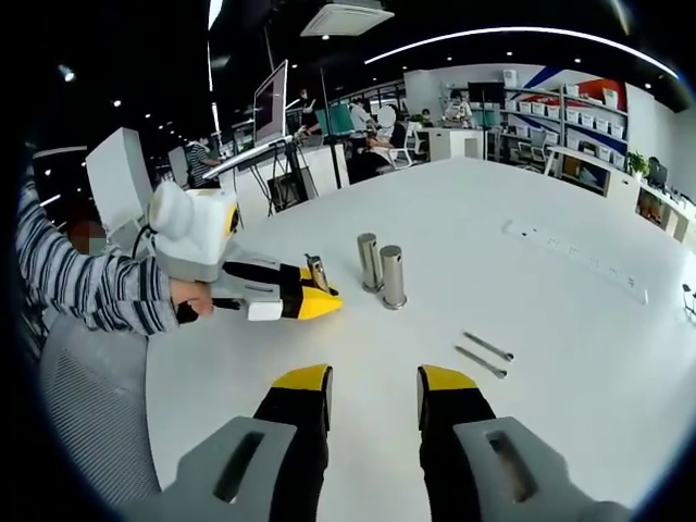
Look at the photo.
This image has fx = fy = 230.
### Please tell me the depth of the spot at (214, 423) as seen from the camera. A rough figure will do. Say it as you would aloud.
one hundred thirty-six millimetres

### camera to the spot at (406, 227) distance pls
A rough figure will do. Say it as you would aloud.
three hundred seventy-three millimetres

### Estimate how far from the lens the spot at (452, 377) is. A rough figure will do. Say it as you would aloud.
eighty-six millimetres

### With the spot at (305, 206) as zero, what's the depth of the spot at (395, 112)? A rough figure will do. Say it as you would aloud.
one thousand five hundred seventy-eight millimetres

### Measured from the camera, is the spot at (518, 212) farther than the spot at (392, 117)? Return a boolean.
false

